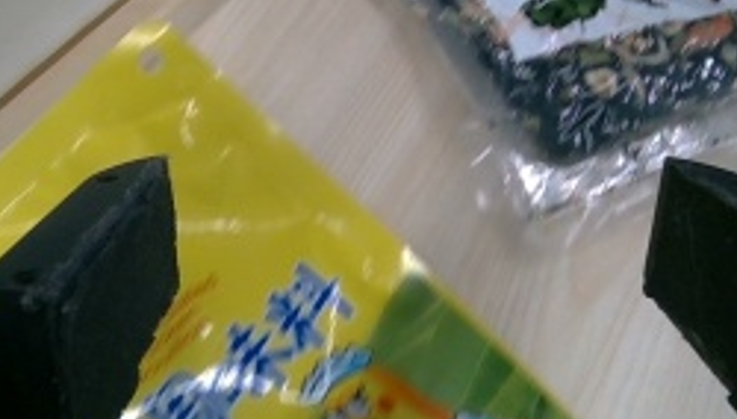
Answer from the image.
Compute the depth of the spot at pixel <293, 388> in camera coordinates. [cm] -> Approximately 15.0 cm
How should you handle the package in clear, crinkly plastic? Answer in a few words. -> Grip gently, avoid tearing the wrap
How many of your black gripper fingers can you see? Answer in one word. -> Two
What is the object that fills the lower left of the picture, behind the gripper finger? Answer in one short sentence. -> It is a shiny yellow plastic package with blue lettering.
